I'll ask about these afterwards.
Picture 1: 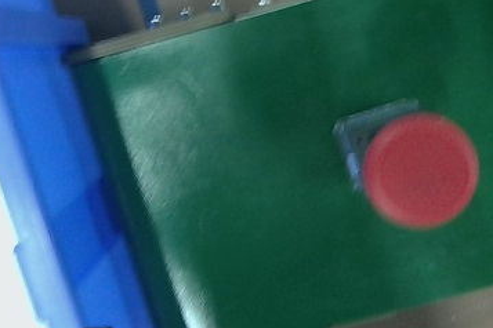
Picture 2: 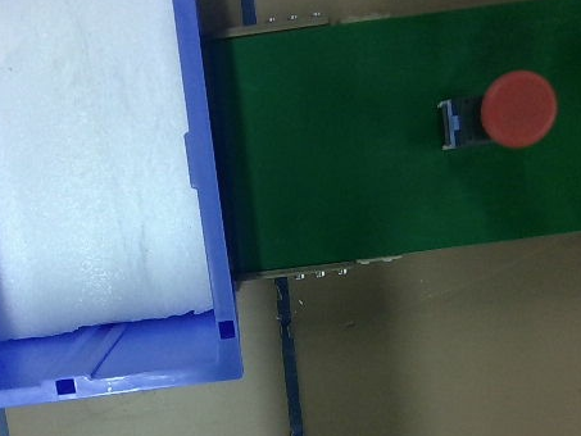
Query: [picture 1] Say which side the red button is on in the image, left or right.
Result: right
